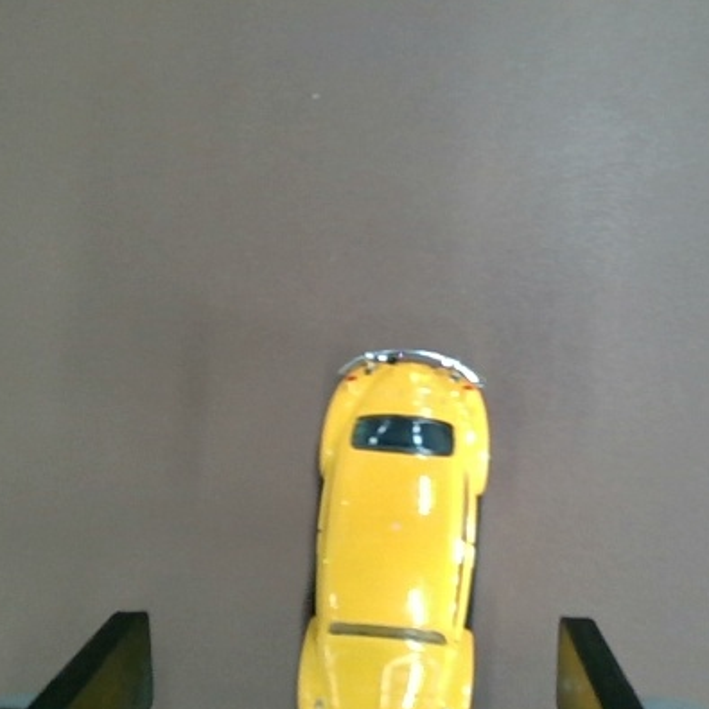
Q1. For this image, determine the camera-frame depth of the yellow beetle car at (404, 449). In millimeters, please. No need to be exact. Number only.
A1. 178

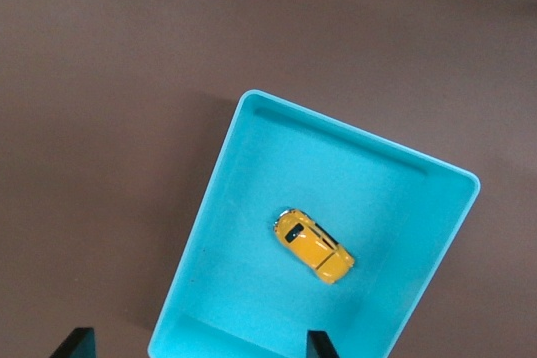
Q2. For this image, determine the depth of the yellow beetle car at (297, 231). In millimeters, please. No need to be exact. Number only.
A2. 464

